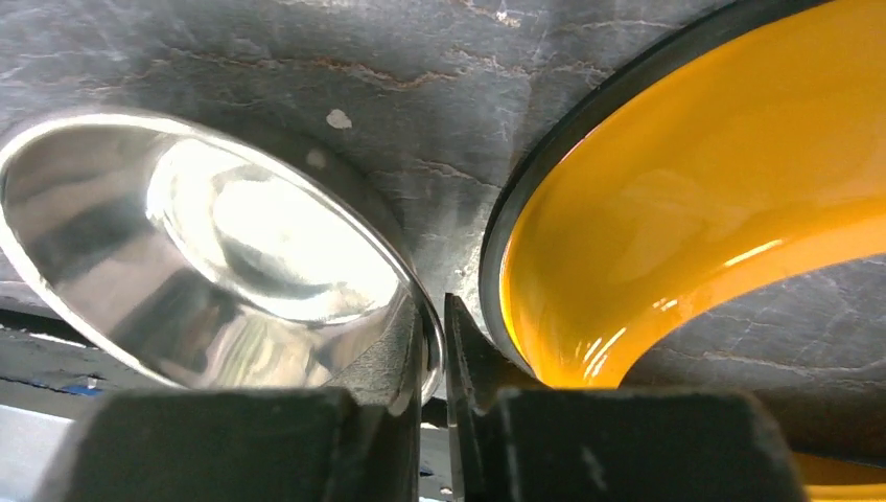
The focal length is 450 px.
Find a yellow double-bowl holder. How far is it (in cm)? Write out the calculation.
Location: (696, 190)
Edge pixels: (635, 62), (749, 290)
Apparent size = sqrt((749 - 635)**2 + (290 - 62)**2) = 255 px
Physical size ~ 6.0 cm
Depth = focal length * physical size / apparent size = 450 * 6.0 / 255 = 10.6 cm
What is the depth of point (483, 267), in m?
0.16
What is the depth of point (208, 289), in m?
0.18
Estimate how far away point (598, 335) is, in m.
0.12
